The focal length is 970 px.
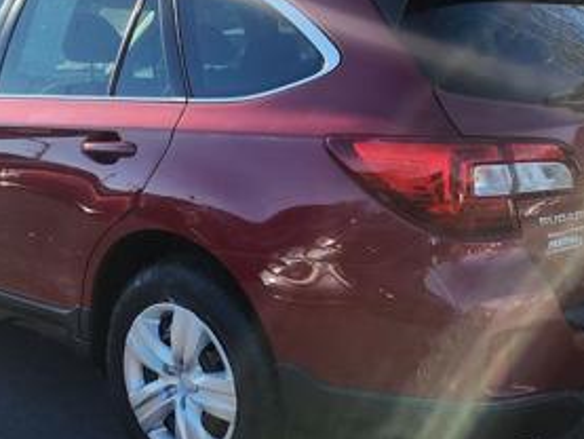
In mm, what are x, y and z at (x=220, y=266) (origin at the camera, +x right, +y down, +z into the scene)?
(-216, 142, 2926)

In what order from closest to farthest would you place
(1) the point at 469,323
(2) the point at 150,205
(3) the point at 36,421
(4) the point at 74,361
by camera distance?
(1) the point at 469,323, (2) the point at 150,205, (3) the point at 36,421, (4) the point at 74,361

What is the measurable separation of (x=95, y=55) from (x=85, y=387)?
1.45m

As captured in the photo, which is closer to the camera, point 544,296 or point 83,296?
point 544,296

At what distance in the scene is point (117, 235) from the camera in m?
3.14

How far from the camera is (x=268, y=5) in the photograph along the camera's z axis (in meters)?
2.95

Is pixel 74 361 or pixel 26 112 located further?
pixel 74 361

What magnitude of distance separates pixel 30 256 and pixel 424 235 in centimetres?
166

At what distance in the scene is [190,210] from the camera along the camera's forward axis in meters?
2.87

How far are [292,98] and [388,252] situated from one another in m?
0.55

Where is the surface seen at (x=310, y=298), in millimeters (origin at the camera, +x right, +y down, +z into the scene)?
(51, 214, 2651)

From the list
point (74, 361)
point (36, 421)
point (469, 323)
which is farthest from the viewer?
point (74, 361)

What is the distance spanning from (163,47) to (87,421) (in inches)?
58.9

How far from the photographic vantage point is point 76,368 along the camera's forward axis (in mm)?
4310

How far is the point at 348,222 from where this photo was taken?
8.41ft

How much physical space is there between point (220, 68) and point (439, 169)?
0.88 metres

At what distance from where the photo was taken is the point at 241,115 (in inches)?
112

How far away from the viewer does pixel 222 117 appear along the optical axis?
2891 mm

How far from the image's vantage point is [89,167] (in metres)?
3.21

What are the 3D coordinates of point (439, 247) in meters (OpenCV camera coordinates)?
(0.37, 0.07, 2.47)

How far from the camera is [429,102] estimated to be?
8.38 feet

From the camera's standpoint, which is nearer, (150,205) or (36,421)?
(150,205)

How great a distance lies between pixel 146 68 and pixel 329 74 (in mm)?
790
